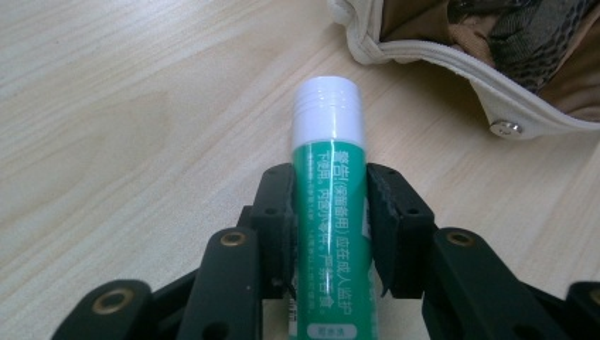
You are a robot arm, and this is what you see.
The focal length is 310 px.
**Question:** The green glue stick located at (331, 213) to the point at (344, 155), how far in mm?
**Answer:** ~18 mm

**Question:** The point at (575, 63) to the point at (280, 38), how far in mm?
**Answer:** ~138 mm

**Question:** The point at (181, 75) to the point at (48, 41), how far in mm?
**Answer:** ~61 mm

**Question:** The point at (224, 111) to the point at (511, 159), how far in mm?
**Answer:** ~125 mm

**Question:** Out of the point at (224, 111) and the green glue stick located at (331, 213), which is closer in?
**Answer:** the green glue stick located at (331, 213)

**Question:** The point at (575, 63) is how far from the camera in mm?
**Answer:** ~142 mm

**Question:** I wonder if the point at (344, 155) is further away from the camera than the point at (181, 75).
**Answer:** no

